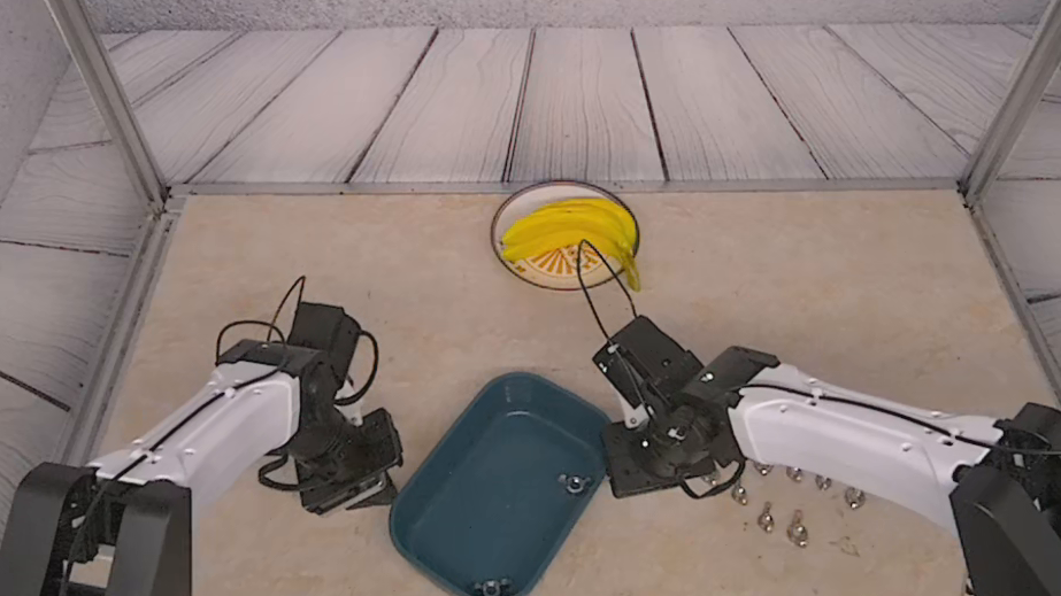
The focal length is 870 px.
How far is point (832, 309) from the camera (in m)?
1.106
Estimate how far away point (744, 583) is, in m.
0.880
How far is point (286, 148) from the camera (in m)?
1.223
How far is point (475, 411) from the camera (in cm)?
93.9
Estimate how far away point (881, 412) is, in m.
0.564
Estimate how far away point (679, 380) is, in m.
0.721
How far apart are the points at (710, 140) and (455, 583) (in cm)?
69.3
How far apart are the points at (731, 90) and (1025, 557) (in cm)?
78.6
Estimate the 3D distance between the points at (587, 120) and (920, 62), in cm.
43.5
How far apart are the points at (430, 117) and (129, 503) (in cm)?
78.8
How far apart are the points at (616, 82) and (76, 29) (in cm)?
66.8
